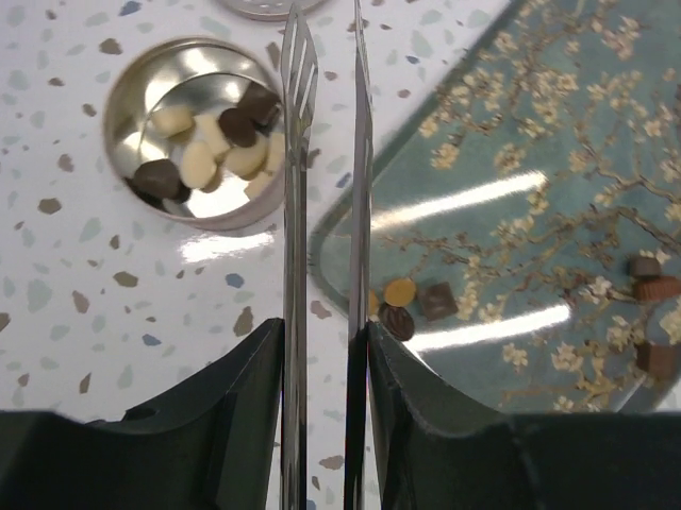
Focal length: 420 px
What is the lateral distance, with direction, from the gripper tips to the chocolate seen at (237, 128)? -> left: 7.7 cm
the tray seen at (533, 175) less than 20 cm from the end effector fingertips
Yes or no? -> no
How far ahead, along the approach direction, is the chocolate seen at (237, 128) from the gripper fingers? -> 21.6 cm
